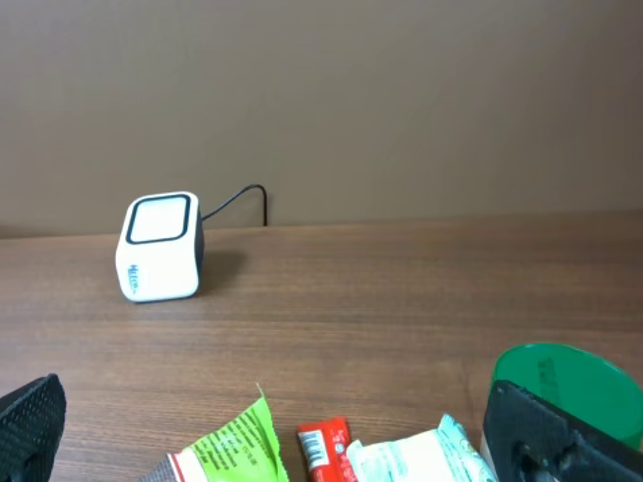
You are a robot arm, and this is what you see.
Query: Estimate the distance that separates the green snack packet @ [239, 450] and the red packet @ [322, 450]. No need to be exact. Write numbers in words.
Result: Fifty-eight millimetres.
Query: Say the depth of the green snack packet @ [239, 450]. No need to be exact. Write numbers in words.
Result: Two hundred sixty-five millimetres.
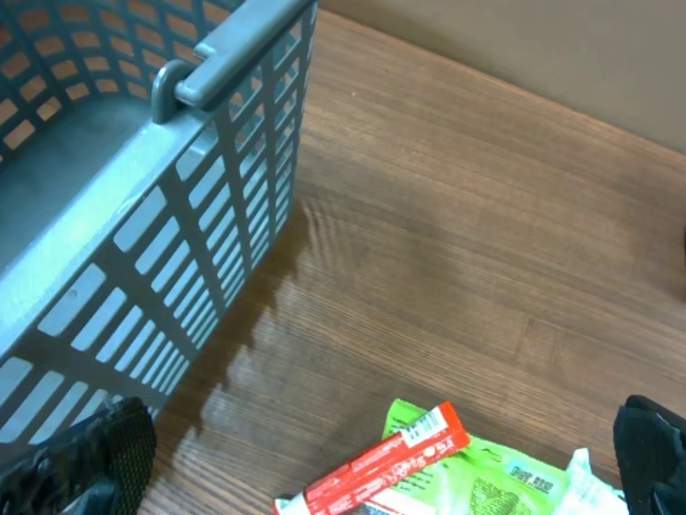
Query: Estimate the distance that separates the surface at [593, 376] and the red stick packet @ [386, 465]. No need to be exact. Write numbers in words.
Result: Two hundred ten millimetres.
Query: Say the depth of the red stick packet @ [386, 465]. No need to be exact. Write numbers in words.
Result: Three hundred thirty-two millimetres.
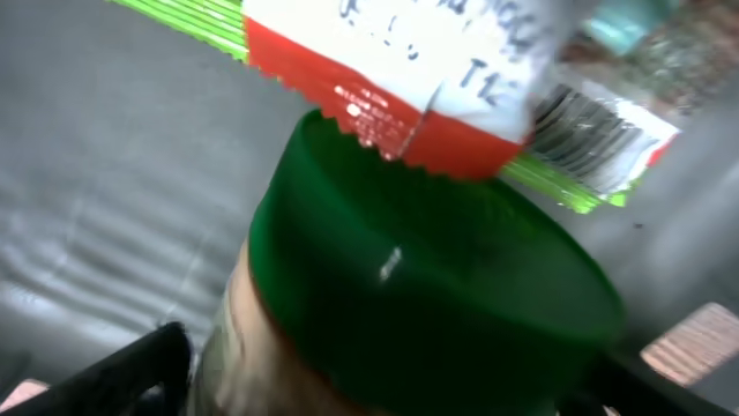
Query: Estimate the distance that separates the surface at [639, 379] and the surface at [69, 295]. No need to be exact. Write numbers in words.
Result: One hundred sixty-four millimetres.
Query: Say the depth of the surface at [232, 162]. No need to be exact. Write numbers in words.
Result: One hundred five millimetres.
